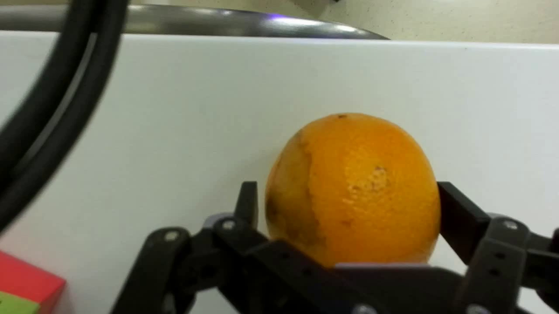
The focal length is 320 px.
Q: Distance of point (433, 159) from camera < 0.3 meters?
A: Yes.
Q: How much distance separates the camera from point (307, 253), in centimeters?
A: 13.3 centimeters.
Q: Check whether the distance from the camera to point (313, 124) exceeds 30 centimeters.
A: No.
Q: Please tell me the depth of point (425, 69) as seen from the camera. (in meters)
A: 0.194 meters.
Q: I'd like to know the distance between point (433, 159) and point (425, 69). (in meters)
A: 0.057 meters.
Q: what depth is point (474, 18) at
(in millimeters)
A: 1033 millimeters.
